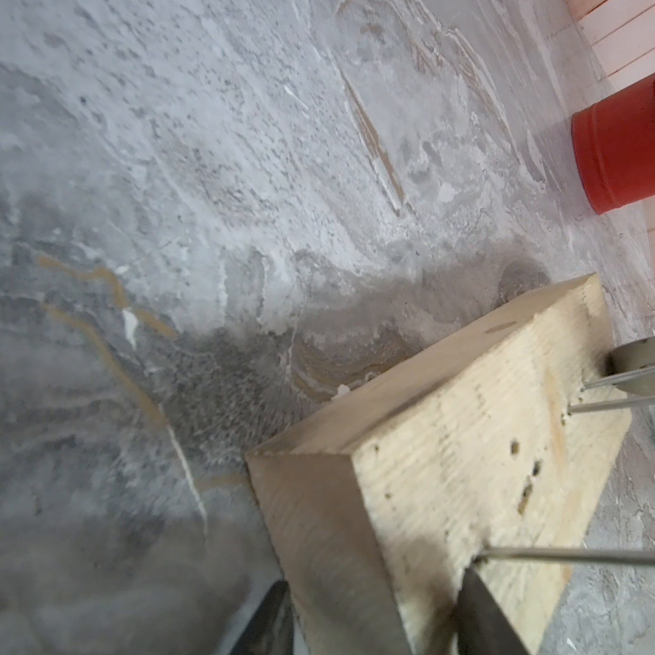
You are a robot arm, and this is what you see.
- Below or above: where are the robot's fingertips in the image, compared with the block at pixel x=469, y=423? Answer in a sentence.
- The robot's fingertips appear below the block at pixel x=469, y=423 in the image.
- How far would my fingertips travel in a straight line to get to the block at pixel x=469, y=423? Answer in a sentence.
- Measured from the fingertips, the block at pixel x=469, y=423 is 43 millimetres away.
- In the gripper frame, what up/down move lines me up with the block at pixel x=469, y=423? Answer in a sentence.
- The TCP, moving up or down in gripper coordinates to center on the block at pixel x=469, y=423, needs to go 23 millimetres up.
